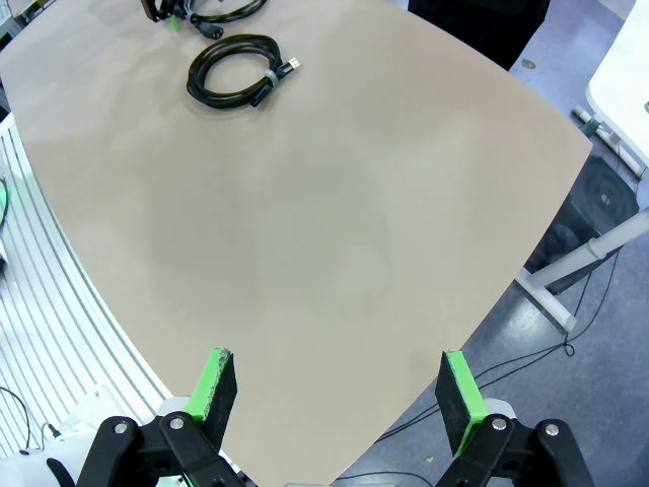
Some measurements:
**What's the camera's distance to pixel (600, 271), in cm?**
Approximately 125.4 centimetres.

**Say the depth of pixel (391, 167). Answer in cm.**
Approximately 40.3 centimetres.

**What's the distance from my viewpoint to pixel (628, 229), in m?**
Approximately 0.653 metres.

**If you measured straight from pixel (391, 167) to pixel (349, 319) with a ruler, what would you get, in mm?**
Approximately 176 millimetres.

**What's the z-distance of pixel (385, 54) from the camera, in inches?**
Approximately 18.0 inches.

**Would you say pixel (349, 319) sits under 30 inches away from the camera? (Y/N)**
Y.

